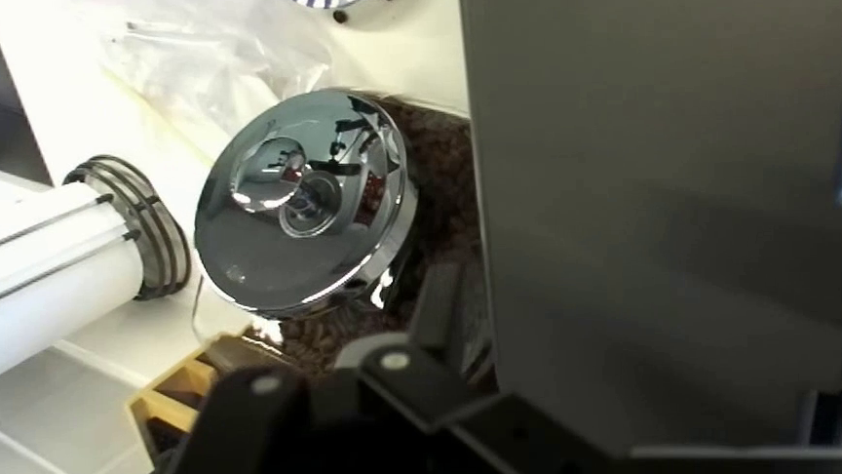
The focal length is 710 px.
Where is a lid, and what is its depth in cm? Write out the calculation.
Pixel: (307, 201)
Endpoints: (195, 230), (408, 177)
Span in pixels = sqrt((408 - 195)^2 + (230 - 177)^2) = 219 px
Real span ≈ 12.1 cm
Distance = focal length * real span / span in pixels = 710 * 12.1 / 219 = 39.2 cm
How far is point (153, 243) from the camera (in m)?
0.728
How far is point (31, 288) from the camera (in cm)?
63.4
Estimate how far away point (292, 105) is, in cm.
40.3
